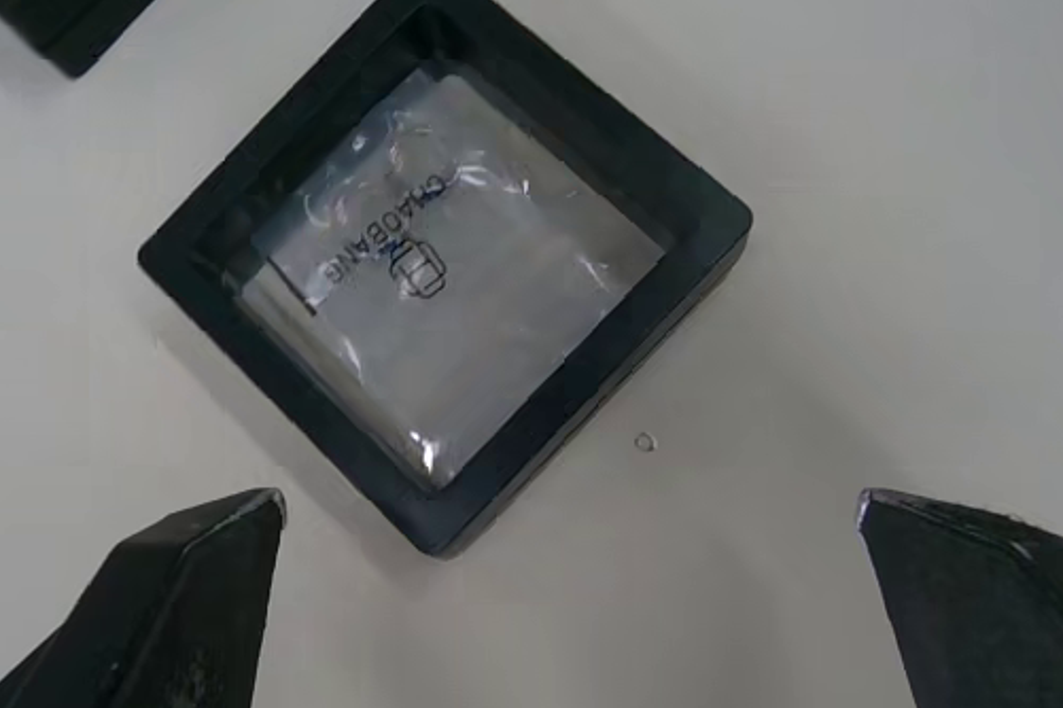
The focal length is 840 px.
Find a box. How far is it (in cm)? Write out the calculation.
Pixel: (446, 242)
Opposite edges: (287, 413), (598, 88)
Size in the image = √((598 − 287)² + (413 − 88)²) = 450 px
Real size ≈ 7.0 cm
Distance from the camera = focal length × real size ÷ size in the image = 840 × 7.0 ÷ 450 = 13.1 cm
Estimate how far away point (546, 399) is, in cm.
12.5
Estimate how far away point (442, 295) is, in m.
0.142
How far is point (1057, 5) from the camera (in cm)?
13.8
